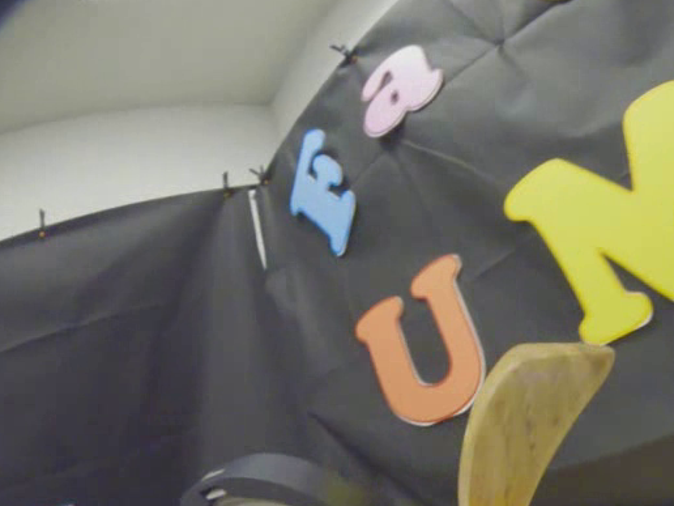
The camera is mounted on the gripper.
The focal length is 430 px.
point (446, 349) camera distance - 30.3 in
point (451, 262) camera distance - 30.6 in
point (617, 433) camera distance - 18.9 in
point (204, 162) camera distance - 75.1 in
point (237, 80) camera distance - 85.2 in
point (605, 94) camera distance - 21.0 in
